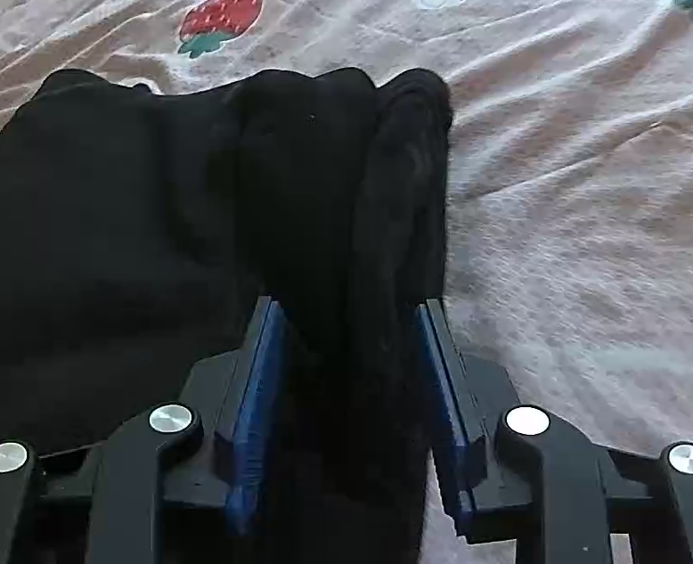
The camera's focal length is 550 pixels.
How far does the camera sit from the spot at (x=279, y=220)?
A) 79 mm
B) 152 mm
B
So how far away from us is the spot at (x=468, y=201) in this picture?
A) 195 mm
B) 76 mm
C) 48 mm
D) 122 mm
A
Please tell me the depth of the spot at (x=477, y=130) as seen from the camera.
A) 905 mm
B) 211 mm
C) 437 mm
B
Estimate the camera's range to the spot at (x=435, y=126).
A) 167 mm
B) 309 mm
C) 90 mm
A
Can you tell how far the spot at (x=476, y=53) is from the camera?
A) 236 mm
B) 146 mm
A
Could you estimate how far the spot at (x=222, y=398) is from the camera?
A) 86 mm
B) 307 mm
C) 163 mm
A
